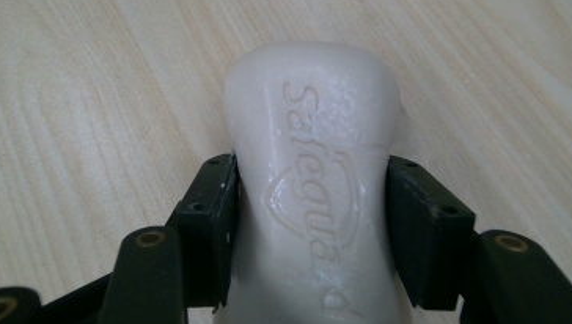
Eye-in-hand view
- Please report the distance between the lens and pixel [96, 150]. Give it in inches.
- Depth: 4.5in.
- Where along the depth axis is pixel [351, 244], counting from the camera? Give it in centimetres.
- It's 7.1cm away.
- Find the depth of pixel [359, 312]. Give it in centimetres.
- I'd say 6.8cm.
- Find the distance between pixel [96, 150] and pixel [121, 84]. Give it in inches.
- Close to 1.0in.
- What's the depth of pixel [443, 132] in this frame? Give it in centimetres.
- It's about 12.2cm away.
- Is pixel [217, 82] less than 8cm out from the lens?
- no
